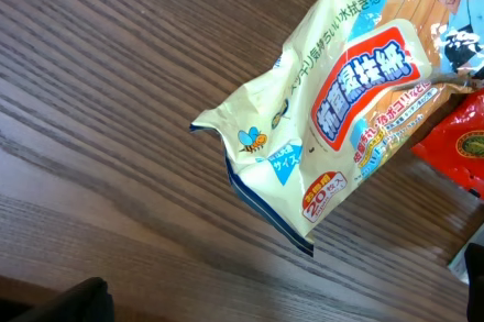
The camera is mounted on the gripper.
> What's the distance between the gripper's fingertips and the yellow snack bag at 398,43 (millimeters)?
roughly 172 mm
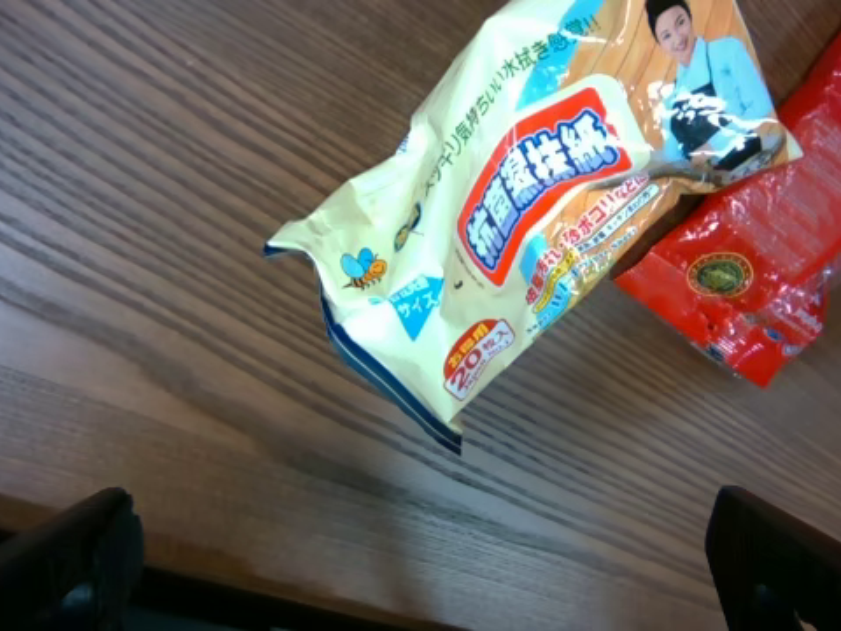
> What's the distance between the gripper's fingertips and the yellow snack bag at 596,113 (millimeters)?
roughly 172 mm
